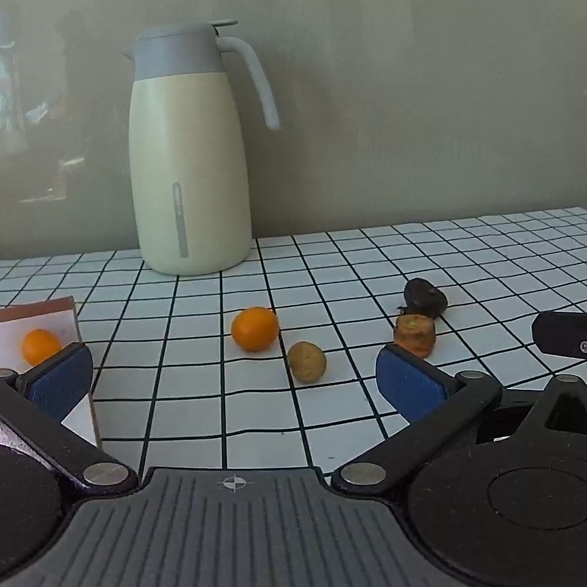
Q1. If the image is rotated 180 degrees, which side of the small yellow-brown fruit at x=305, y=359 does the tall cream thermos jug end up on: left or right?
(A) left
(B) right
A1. B

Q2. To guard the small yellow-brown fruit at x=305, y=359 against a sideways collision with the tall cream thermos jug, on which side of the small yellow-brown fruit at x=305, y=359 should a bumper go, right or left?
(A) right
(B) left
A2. B

